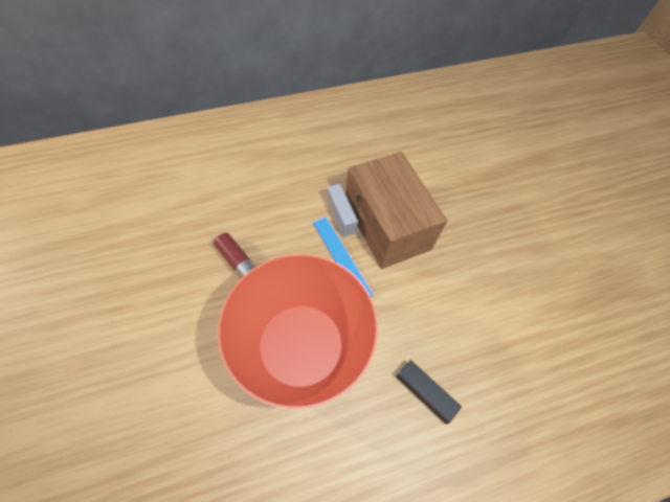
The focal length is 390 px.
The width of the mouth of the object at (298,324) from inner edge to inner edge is 131 millimeters.
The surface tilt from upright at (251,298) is 22°.
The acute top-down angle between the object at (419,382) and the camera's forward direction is 51°.
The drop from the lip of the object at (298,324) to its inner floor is 64 millimeters.
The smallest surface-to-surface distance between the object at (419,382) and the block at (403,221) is 104 millimeters.
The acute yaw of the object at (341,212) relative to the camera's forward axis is 25°.
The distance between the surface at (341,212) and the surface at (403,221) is 76 millimeters.
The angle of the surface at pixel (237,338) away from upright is 22°.
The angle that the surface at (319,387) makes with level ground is 61°.
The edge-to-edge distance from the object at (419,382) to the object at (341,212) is 155 millimeters.
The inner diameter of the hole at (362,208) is 31 millimeters.
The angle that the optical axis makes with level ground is 61°.
